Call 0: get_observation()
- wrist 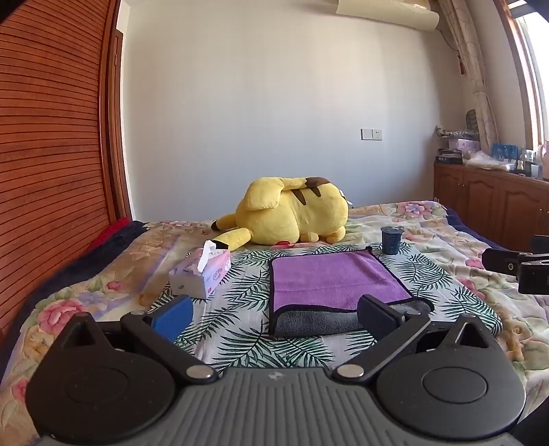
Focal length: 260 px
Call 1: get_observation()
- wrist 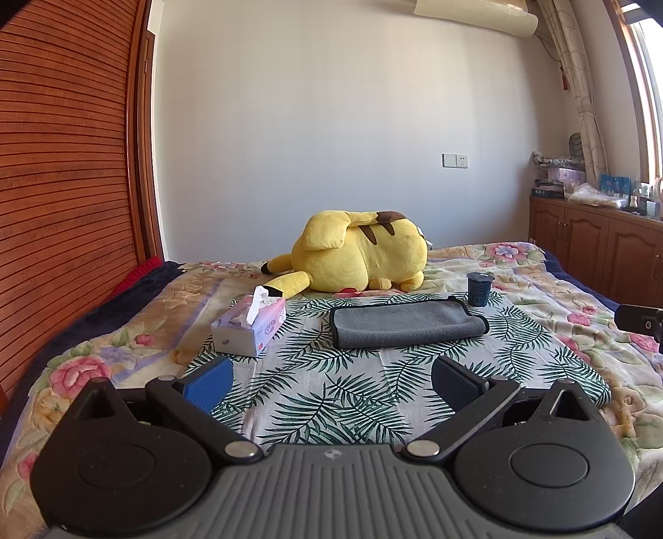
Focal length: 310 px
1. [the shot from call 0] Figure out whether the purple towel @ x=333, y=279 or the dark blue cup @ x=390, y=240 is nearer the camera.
the purple towel
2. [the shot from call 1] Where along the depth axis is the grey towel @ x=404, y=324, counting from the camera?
around 0.58 metres
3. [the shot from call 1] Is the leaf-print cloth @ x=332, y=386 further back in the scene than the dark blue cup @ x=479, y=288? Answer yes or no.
no
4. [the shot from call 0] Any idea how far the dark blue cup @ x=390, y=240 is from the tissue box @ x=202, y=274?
around 0.49 metres
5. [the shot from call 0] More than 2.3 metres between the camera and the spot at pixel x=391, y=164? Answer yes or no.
no
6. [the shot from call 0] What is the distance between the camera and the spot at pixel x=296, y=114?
around 1.67 metres
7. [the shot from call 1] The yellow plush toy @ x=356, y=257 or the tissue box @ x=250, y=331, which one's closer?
the tissue box
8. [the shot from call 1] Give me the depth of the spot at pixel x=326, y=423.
around 0.34 metres
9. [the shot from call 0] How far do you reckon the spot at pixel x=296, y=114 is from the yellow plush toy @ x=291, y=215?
around 1.17 metres
